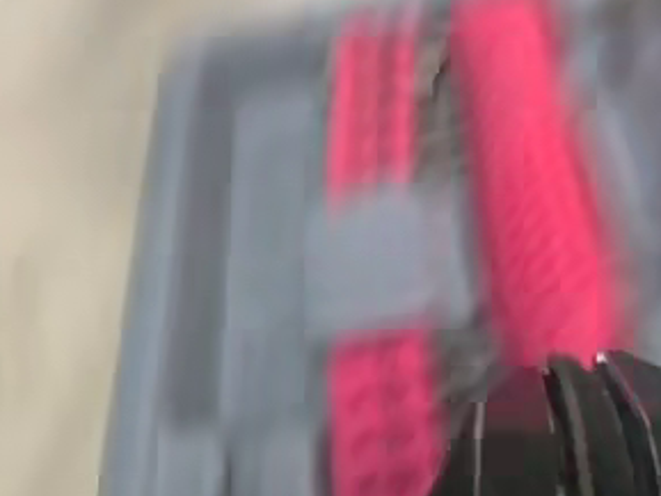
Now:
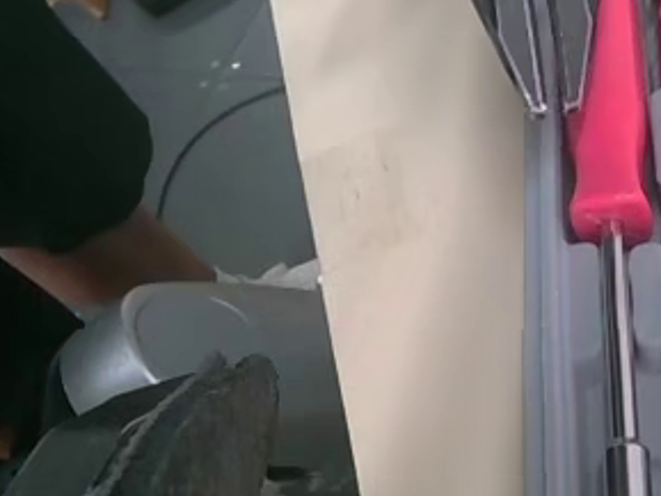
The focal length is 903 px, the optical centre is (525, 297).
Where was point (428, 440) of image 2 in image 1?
out of view
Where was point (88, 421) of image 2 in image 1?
on the gripper
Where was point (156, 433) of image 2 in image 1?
on the gripper
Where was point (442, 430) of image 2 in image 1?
out of view
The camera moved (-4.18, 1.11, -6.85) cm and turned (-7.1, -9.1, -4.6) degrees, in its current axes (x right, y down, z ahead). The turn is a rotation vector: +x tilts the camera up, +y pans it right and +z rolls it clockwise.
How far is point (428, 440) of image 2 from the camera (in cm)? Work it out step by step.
In image 1: out of view, so can't triangulate
Depth by eye ≈ 21.2 cm
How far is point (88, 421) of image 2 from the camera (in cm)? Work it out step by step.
In image 1: it moves with the camera, so can't triangulate
Depth by eye ≈ 7.3 cm
